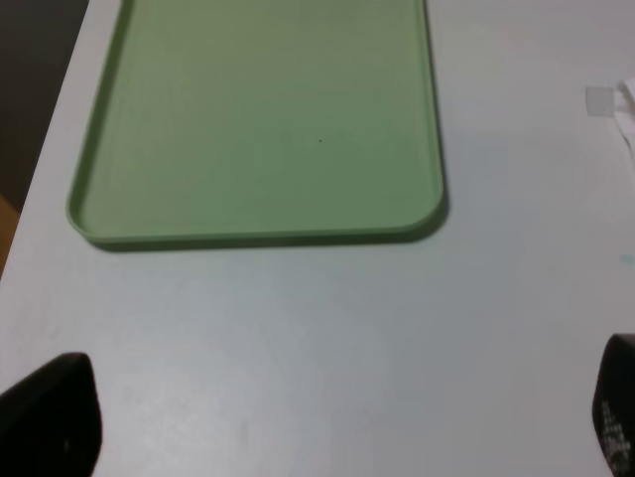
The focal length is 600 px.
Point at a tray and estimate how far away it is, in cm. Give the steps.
Location: (254, 121)
Edges: (89, 124), (436, 124)
Apparent size = 436 − 89 = 347 px
Actual size ≈ 25.9 cm
Depth = focal length × actual size / apparent size = 600 × 25.9 / 347 = 44.8 cm
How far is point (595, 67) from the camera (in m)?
0.453
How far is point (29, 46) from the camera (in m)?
0.879
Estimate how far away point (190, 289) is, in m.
0.387
